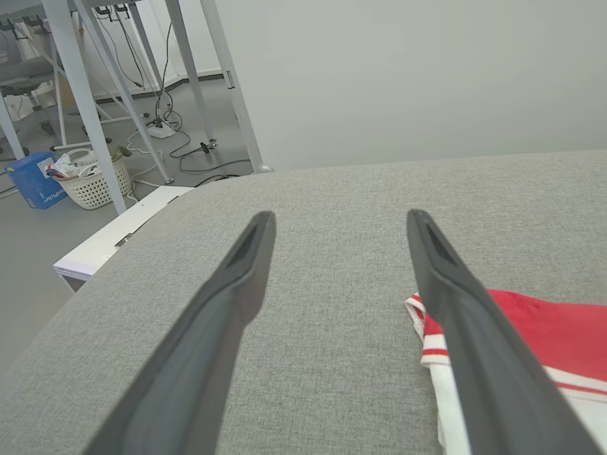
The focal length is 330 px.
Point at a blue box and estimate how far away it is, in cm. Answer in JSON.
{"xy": [42, 191], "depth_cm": 136.2}
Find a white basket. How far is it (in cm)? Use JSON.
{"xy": [84, 188], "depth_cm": 124.1}
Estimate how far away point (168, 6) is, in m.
1.295
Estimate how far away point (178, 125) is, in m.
2.000
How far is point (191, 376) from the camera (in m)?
0.059
